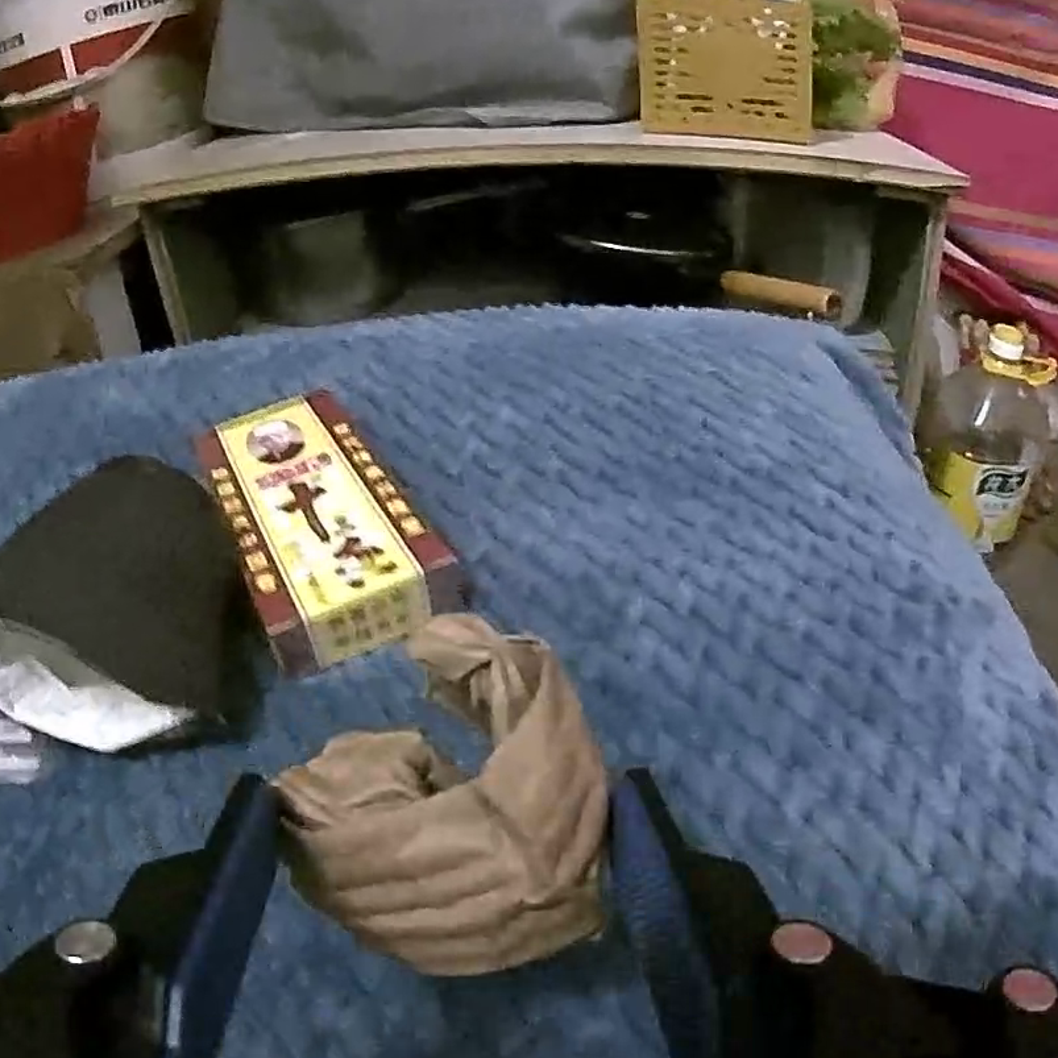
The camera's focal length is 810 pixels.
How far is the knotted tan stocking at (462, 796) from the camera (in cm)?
11.1
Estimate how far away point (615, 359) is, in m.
0.34
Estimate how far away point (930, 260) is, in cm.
57.7
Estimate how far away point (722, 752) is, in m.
0.19
